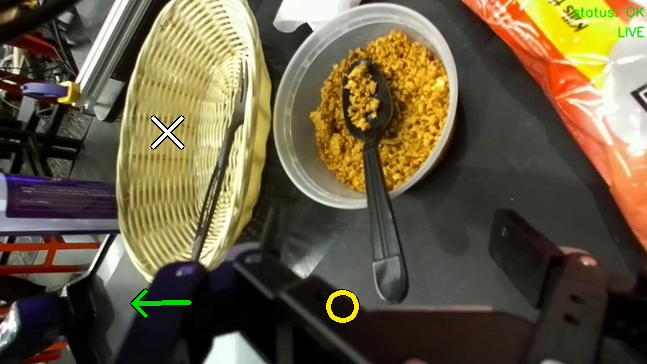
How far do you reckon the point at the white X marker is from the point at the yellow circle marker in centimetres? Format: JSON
{"estimate_cm": 30.3}
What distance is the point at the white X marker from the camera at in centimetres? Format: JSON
{"estimate_cm": 34.0}
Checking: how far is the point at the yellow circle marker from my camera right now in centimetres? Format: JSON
{"estimate_cm": 8.6}
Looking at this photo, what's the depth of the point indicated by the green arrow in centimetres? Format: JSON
{"estimate_cm": 40.0}
